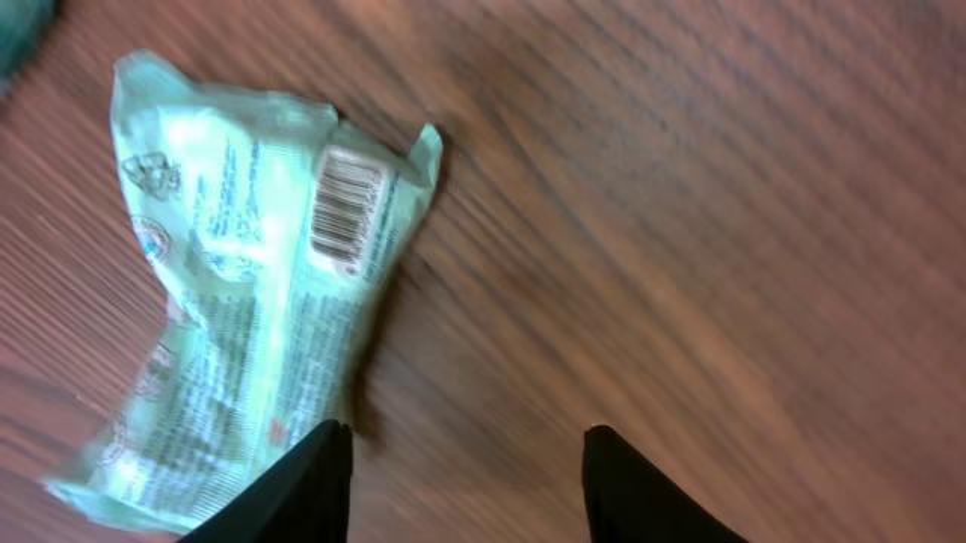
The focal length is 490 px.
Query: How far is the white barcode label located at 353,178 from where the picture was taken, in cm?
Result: 11.7 centimetres
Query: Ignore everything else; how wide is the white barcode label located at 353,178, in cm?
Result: 1.5 centimetres
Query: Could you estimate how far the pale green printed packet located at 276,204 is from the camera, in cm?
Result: 11.7 centimetres
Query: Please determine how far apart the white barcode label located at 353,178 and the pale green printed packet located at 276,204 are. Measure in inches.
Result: 0.8 inches
